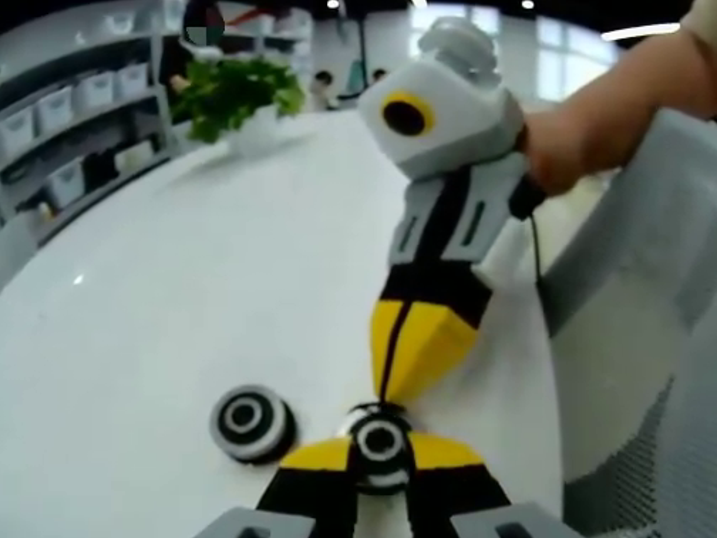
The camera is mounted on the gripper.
What is the distance between the camera and pixel 494,259? About 25.4 cm
What is the distance between the camera and pixel 157,282? About 27.5 cm
What is the distance between the camera and pixel 161,347? About 19.7 cm
What is the distance between the camera and pixel 248,127? About 68.1 cm
What is the distance between the camera and pixel 201,343? About 19.8 cm
What is the distance between the camera and pixel 226,426? About 12.5 cm
